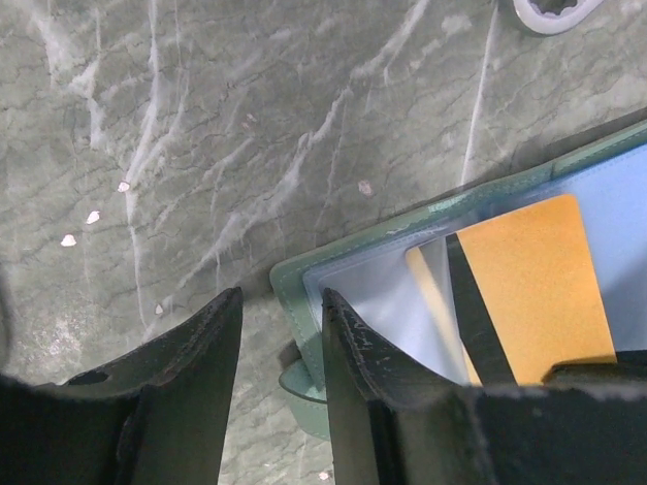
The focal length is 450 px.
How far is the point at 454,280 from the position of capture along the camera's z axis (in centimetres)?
16.2

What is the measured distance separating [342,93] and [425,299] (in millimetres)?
79

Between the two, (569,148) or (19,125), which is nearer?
(19,125)

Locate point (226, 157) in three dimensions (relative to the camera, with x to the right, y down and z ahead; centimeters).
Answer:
(-2.9, -2.5, 13.2)

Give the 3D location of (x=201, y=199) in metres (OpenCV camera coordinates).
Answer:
(-0.038, -0.013, 0.135)

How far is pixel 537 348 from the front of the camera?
17.2 centimetres

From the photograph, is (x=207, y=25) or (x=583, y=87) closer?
(x=207, y=25)

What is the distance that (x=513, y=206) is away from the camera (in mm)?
161

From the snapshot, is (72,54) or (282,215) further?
(282,215)

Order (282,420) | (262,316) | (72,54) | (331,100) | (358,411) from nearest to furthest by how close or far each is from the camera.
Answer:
(358,411), (72,54), (331,100), (262,316), (282,420)

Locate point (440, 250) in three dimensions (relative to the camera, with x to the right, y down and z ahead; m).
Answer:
(0.040, 0.003, 0.158)

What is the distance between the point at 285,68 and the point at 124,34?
0.043m

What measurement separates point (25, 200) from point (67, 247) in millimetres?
18

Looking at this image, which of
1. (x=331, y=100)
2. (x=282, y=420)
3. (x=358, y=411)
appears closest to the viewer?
(x=358, y=411)

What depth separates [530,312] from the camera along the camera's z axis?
165mm

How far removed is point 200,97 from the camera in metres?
0.124

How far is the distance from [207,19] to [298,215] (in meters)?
0.062

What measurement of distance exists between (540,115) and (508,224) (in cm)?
3.8

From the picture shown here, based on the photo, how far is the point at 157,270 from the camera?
14.1cm

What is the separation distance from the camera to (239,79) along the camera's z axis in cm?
12.5

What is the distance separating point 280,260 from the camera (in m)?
0.150

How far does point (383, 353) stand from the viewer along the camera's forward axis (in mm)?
91
